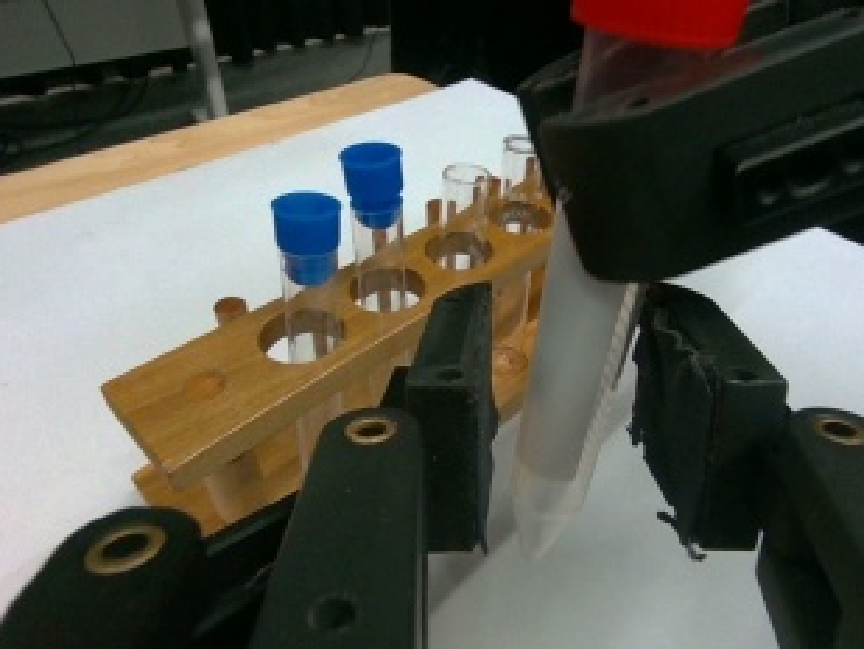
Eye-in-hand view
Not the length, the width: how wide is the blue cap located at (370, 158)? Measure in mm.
14 millimetres
